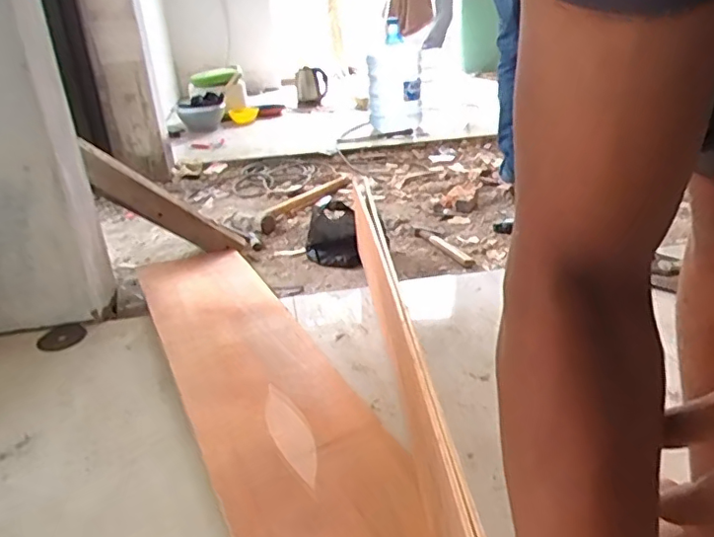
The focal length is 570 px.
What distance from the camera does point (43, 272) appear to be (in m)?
1.18

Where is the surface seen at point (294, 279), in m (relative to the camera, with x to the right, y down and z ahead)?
(-0.149, 0.027, 1.351)

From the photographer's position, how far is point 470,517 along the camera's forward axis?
0.45 m

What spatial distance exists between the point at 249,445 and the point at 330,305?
17.47 inches

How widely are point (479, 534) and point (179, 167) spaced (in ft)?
6.83

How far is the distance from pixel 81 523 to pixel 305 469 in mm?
285

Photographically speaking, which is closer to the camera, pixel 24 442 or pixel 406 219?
pixel 24 442

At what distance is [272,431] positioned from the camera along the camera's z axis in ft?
2.70

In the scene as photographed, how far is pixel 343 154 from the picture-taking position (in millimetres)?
2394

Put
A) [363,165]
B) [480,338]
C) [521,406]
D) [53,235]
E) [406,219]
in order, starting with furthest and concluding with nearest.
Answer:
[363,165] > [406,219] > [53,235] > [480,338] > [521,406]

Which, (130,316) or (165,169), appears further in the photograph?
(165,169)

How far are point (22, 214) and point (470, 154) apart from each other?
166.8 cm

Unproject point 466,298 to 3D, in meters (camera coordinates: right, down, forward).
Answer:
(0.225, 0.062, 1.163)

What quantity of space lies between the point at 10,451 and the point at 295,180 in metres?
1.48

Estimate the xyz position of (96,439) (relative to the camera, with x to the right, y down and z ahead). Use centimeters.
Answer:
(-38.9, 25.5, 84.5)

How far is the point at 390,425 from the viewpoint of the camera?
83.1cm

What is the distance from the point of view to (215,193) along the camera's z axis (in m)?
2.08

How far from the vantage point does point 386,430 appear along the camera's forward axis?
0.82m

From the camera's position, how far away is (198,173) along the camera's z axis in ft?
7.46

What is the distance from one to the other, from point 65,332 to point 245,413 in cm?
50.0

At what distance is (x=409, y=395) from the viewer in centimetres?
87.7

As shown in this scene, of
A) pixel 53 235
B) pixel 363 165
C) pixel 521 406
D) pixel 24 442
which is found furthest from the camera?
pixel 363 165

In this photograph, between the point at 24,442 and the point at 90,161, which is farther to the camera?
the point at 90,161
